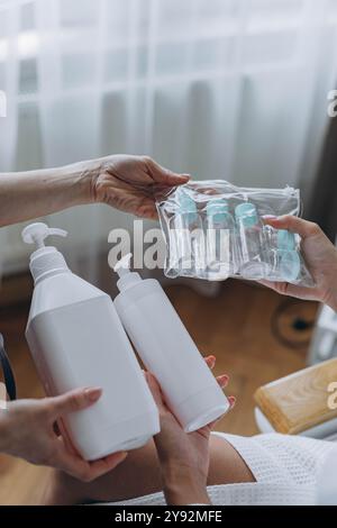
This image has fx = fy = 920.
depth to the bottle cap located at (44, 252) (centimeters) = 102.9
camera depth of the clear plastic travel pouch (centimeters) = 117.7
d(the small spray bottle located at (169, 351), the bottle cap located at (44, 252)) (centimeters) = 17.8
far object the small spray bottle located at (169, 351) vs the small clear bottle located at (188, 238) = small clear bottle
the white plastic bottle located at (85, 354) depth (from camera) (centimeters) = 96.5
